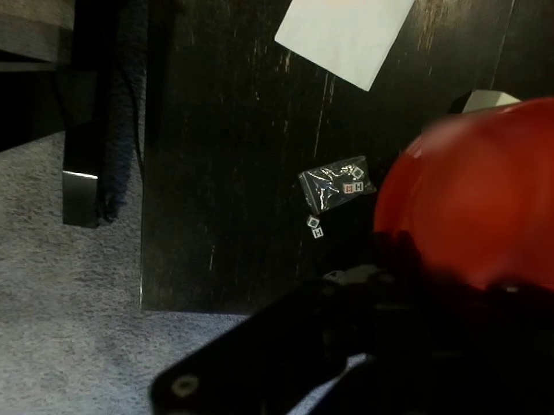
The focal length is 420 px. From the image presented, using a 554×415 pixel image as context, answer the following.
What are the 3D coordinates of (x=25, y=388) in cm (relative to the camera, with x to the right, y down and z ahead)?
(-70.9, 51.5, 126.6)

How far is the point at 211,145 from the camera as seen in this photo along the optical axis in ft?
2.281

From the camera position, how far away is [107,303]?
1217 millimetres

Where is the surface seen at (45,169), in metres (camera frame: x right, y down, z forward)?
(-0.566, -0.094, 1.101)

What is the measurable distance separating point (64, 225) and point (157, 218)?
543 millimetres

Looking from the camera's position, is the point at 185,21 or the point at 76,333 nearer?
the point at 185,21

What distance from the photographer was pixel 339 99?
685 millimetres

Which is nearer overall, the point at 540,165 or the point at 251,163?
the point at 540,165

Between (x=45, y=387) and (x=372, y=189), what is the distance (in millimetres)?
1126

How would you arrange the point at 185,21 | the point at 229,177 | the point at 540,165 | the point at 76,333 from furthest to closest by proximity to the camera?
the point at 76,333, the point at 229,177, the point at 185,21, the point at 540,165

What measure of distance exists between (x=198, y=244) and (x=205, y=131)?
194 millimetres

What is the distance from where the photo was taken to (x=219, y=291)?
771 millimetres

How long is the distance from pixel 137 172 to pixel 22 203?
289 millimetres

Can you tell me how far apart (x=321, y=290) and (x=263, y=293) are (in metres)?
0.672

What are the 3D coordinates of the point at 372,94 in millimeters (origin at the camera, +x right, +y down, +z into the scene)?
(157, -186, 686)

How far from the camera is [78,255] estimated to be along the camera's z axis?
3.847ft

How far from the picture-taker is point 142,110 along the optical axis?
1.079 metres

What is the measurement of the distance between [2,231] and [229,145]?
773 mm

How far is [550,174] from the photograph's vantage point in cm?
19.6

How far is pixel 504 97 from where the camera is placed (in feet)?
2.011

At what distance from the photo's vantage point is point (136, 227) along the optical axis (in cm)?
116.7

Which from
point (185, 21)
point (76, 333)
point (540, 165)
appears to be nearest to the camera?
point (540, 165)

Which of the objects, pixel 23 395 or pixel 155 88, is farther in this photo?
pixel 23 395
